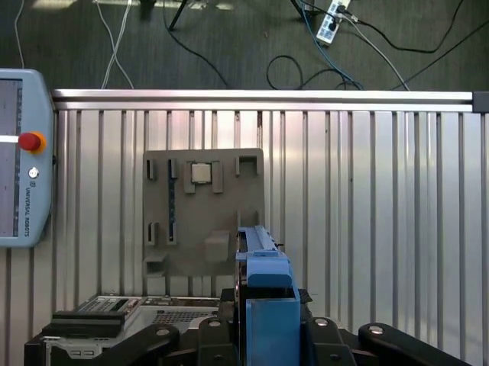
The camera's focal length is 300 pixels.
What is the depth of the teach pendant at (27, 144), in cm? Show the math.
Actual size ~ 29.4 cm
Endpoints: (27, 69), (27, 247)
Apparent size = 247 - 69 = 178 px
Distance from the camera = focal length * actual size / apparent size = 300 * 29.4 / 178 = 49.6 cm
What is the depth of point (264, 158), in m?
0.534
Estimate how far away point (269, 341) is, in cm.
11.6
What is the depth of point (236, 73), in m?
1.387
